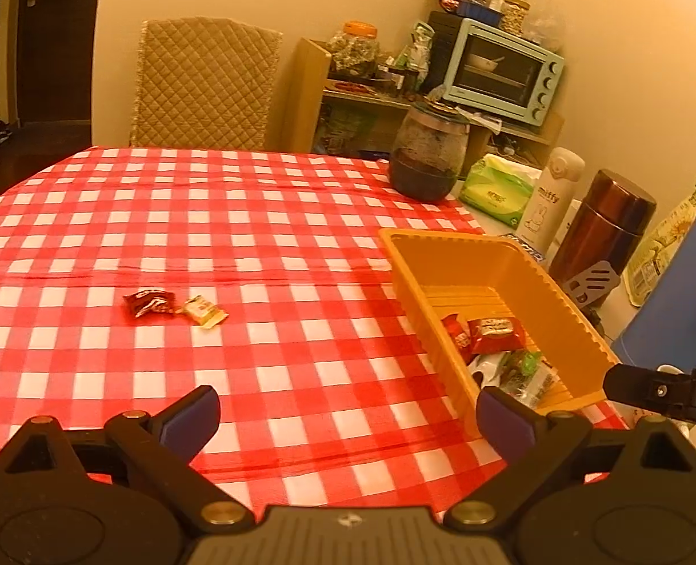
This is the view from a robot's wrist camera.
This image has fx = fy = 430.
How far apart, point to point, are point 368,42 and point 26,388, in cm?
Roughly 133 centimeters in a straight line.
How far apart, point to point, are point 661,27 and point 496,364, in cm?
Roughly 122 centimeters in a straight line.
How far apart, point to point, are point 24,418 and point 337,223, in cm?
Roughly 47 centimeters in a straight line.
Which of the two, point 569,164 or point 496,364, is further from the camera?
Looks like point 569,164.
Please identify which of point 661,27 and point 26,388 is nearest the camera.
Point 26,388.
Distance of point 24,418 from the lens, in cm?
The depth is 26 centimeters.
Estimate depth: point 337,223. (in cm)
It's roughly 61 centimeters from the lens.
